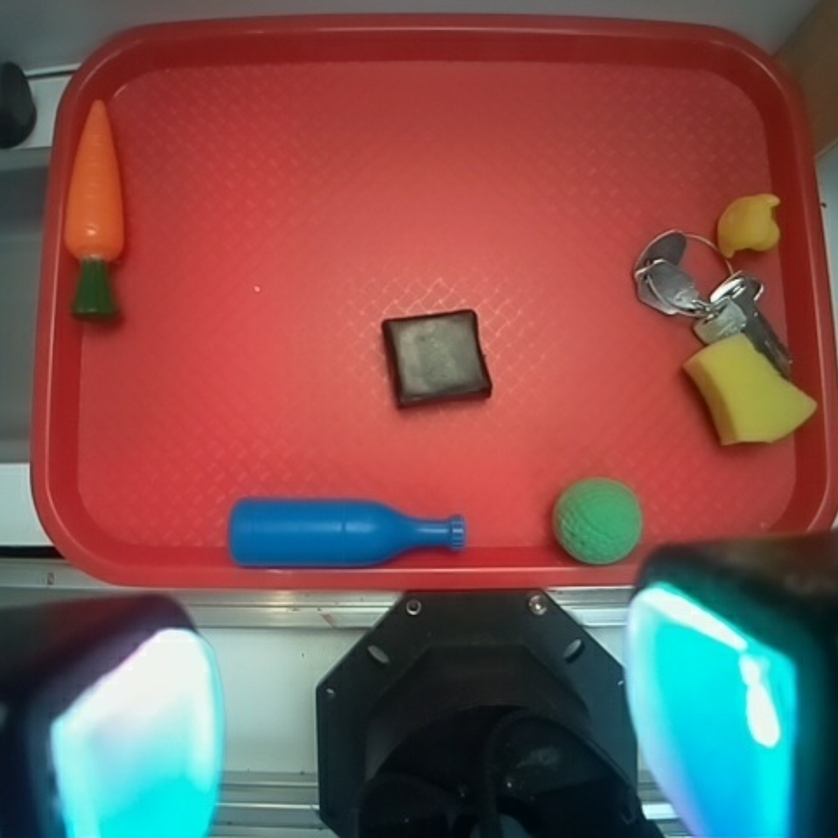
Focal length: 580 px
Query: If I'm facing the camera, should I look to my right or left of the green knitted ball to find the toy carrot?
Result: Right
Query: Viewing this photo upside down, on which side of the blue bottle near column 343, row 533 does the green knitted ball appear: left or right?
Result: Left
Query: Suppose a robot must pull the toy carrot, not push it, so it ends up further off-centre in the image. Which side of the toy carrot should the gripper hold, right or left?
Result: Left
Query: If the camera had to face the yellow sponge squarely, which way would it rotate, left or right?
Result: Right
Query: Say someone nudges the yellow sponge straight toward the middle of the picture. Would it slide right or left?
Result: Left
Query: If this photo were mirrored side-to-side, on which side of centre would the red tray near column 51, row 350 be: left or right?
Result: Right
